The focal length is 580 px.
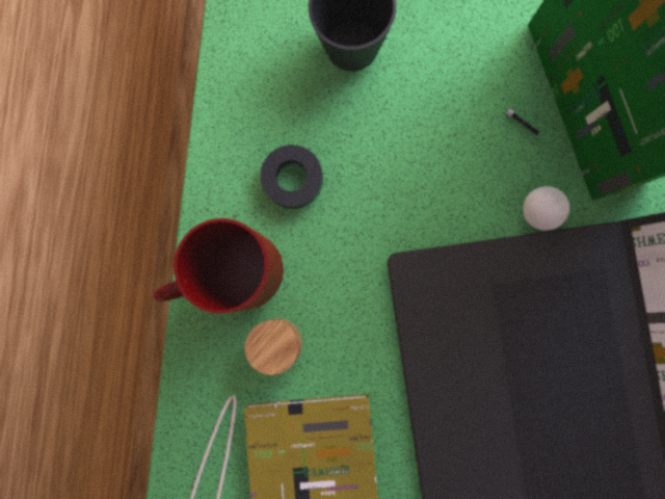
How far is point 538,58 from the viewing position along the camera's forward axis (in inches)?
23.81

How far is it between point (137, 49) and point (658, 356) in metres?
0.955

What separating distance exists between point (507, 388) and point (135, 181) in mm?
812

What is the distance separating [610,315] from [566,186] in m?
0.135

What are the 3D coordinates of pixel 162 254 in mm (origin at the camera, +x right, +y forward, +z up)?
(-368, 1260, -10)

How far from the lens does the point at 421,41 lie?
611 mm

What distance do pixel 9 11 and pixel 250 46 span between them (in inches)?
12.06

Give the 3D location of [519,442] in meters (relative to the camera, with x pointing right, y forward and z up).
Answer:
(0.181, 0.565, -0.187)

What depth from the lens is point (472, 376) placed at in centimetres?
57.2

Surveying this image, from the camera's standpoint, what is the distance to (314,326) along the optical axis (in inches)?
23.33

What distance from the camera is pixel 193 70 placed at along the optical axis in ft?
4.224

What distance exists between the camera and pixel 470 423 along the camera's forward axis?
568 mm

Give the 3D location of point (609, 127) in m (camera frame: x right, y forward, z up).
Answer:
(0.244, 0.512, 0.107)

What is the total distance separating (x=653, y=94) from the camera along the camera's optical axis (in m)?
0.435

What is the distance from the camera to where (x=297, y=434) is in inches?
22.27

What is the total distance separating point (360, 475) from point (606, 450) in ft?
0.783

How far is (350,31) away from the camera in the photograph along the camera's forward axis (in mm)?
610

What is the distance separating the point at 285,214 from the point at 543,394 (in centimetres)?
31.3
